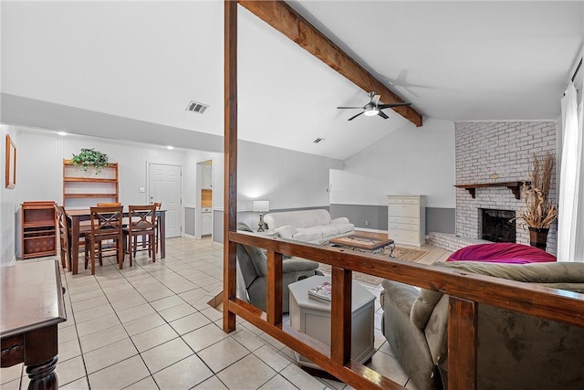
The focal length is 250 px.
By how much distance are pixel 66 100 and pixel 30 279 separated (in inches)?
121

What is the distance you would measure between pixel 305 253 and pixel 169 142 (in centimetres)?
366

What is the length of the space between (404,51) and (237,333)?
11.5 ft

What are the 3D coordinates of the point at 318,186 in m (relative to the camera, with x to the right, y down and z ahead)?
(0.75, -0.24, 7.20)

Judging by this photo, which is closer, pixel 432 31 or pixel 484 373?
pixel 484 373

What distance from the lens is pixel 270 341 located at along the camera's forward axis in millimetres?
2055

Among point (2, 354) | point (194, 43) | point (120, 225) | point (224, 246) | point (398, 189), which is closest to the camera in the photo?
point (2, 354)

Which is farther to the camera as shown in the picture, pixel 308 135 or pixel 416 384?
pixel 308 135

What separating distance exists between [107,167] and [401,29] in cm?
632

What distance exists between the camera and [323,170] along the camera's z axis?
7.37 metres

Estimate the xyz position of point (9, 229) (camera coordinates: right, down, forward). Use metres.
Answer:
(-4.28, 0.53, 3.78)

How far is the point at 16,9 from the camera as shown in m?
2.20

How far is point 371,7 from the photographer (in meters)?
2.28

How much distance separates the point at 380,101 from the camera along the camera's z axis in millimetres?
4719

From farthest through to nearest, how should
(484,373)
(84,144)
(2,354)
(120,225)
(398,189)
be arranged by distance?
(398,189) → (84,144) → (120,225) → (484,373) → (2,354)

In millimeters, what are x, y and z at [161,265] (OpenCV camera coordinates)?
(-2133, 1152, 4086)

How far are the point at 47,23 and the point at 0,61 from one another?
0.72m

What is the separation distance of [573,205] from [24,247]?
7.91 meters

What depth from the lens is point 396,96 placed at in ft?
17.0

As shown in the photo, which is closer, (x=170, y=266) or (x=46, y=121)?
(x=46, y=121)

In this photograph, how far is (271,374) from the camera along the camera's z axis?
1.60 meters

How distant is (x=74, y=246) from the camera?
11.6ft

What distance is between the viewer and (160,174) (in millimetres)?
6492
